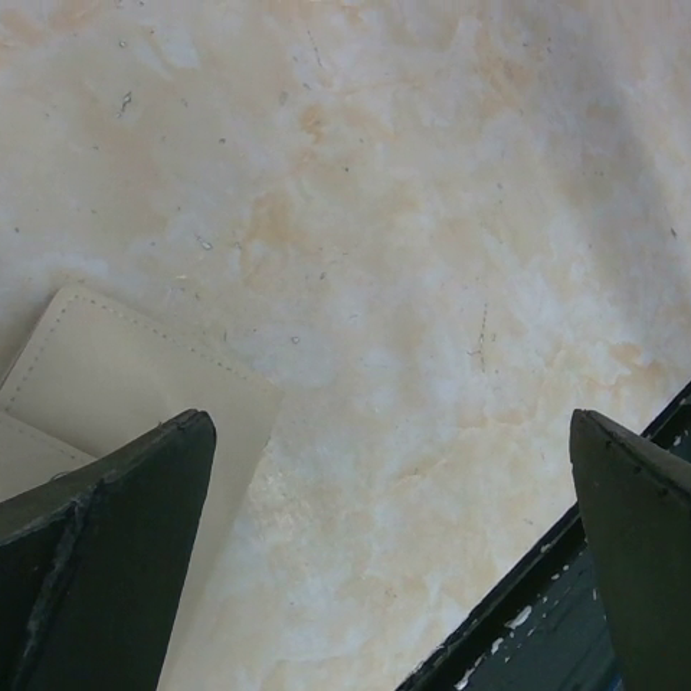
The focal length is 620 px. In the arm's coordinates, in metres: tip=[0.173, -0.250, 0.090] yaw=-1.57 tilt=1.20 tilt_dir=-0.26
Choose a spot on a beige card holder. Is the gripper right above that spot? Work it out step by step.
Beige card holder: pixel (113, 370)
Spot straight below the gripper: (276, 446)
Offset right in the picture ≈ -0.052 m
Offset up in the picture ≈ 0.017 m
Picture right, in the arm's axes = (cos(yaw), sin(yaw)) = (cos(-1.57), sin(-1.57)) = (0.001, -1.000)
Picture up, in the arm's axes = (-sin(yaw), cos(yaw)) = (1.000, 0.001)
Move = offset right * picture right + offset up * picture up = -0.052 * (0.001, -1.000) + 0.017 * (1.000, 0.001) = (0.017, 0.052) m
New position = tip + move = (0.173, -0.250) + (0.017, 0.052) = (0.190, -0.198) m
Length of the move = sqrt(0.017^2 + 0.052^2) = 0.055 m
Lined up (within 0.02 m)? 0.055 >= 0.02, so no
